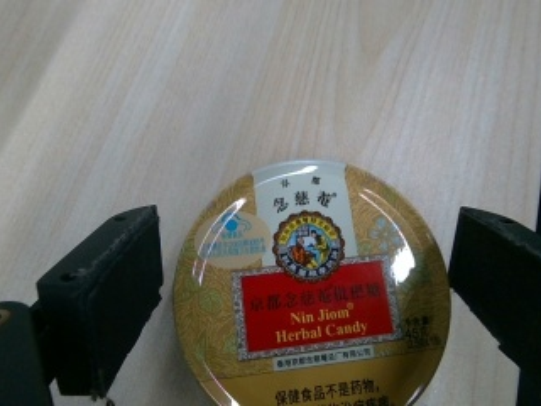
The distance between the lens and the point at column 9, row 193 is 0.118 metres.
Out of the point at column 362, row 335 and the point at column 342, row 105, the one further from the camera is the point at column 342, row 105.
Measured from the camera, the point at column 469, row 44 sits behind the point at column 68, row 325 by 0.076 metres.
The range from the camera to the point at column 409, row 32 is 0.138 metres.
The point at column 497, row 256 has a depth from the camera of 0.077 metres.
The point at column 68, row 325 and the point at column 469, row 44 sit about 0.156 metres from each other.
